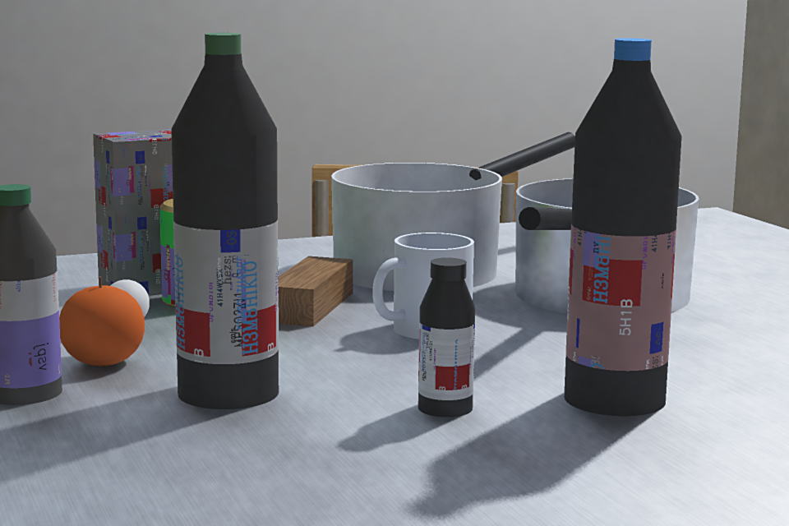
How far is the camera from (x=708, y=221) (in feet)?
6.53

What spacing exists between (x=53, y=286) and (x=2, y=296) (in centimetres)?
4.5

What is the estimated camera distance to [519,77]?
3.80 m

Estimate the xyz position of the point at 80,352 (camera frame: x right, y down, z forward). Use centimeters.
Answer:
(-28.5, 8.2, 127.4)

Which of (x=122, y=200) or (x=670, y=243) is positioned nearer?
(x=670, y=243)

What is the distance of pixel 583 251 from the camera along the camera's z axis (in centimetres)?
117.2

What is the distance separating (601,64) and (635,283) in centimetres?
270.6

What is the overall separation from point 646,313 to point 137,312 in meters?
0.46

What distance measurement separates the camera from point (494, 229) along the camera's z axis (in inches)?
63.90

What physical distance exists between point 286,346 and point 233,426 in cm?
23.0

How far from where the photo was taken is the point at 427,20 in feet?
12.37

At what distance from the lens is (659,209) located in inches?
45.27

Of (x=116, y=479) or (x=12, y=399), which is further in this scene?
(x=12, y=399)

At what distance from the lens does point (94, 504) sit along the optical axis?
3.250 feet

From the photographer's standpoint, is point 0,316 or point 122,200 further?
point 122,200

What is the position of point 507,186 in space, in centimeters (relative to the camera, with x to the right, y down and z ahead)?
(22.9, -15.4, 284.8)

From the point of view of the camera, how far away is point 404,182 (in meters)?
1.75
